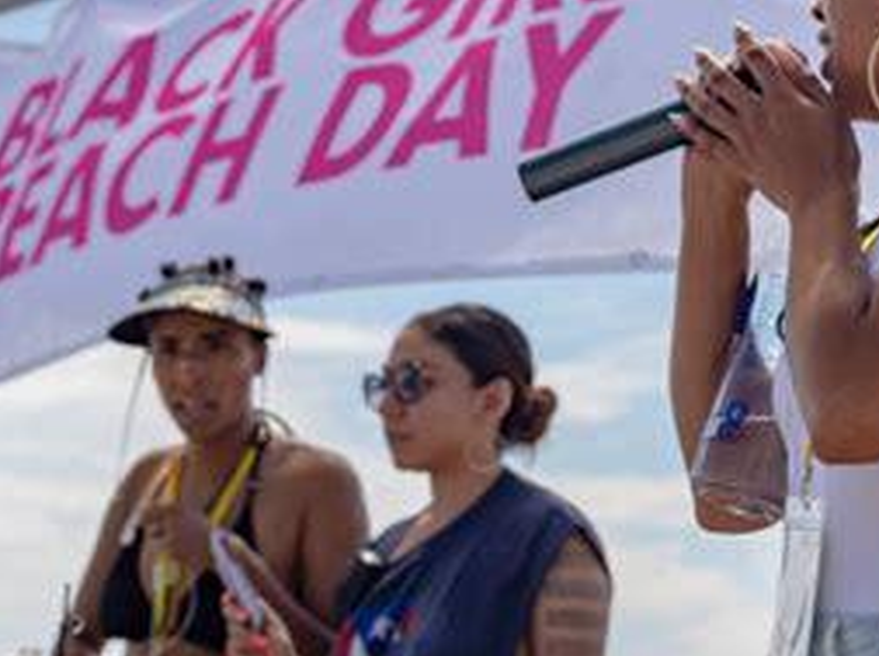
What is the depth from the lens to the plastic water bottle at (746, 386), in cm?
189.0
